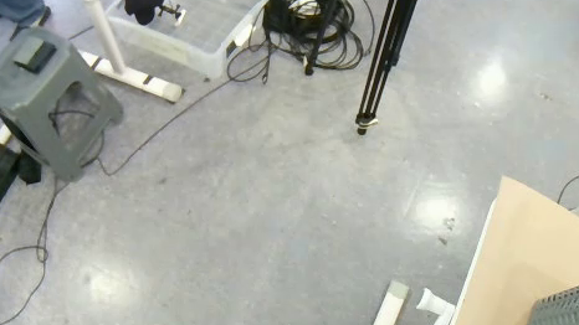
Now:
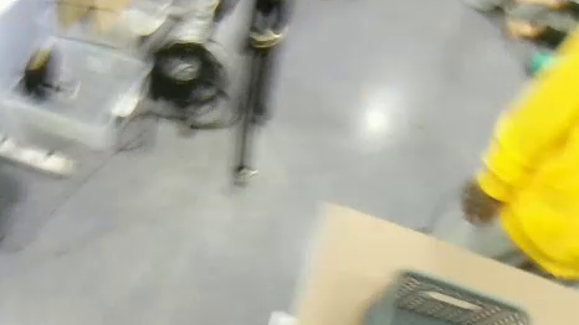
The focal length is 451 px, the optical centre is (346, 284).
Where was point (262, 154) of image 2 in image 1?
[385, 102]
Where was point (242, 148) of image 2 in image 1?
[367, 93]
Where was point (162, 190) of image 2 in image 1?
[275, 126]
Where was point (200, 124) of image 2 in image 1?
[319, 63]
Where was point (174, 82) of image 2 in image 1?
[294, 15]
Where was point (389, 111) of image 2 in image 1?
[515, 75]
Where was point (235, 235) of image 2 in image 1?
[351, 183]
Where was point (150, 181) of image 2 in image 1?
[264, 116]
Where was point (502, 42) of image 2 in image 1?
out of view
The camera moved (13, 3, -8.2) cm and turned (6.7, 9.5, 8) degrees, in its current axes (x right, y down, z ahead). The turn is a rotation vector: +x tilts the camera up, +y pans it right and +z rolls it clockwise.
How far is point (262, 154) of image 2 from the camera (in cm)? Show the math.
Match in image 1: (385, 102)
Lens distortion: too large to triangulate
Depth ~ 167.6 cm
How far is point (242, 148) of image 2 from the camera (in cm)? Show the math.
Match in image 1: (367, 93)
Lens distortion: too large to triangulate
Depth ~ 141.3 cm
